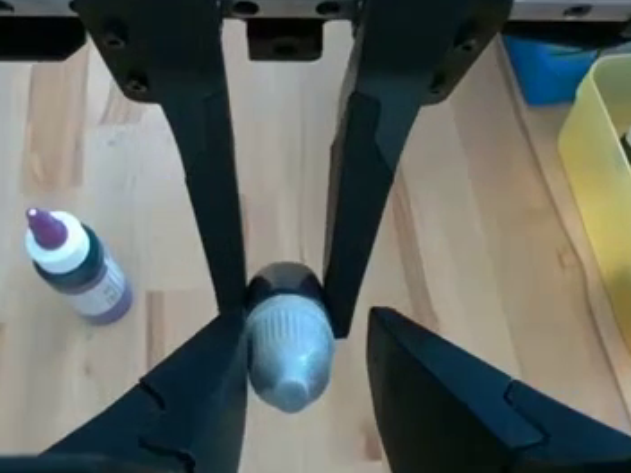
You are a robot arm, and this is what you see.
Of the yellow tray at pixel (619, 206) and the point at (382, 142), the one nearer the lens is the point at (382, 142).
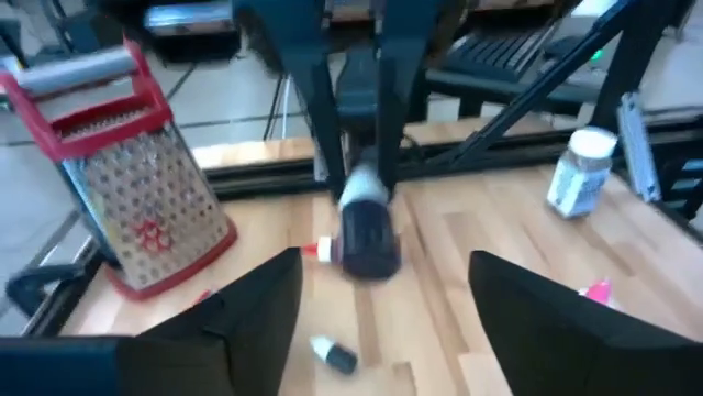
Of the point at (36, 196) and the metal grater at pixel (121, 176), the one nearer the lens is the metal grater at pixel (121, 176).
